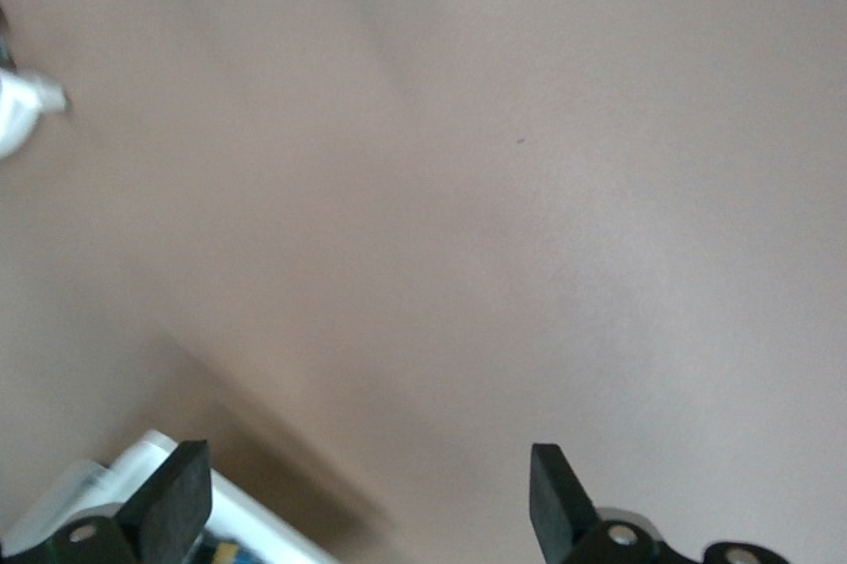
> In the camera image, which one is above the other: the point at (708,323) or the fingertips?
The point at (708,323)
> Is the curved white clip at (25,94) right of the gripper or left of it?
Left
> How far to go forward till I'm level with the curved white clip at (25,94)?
Approximately 0.199m
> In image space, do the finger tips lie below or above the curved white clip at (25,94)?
Below
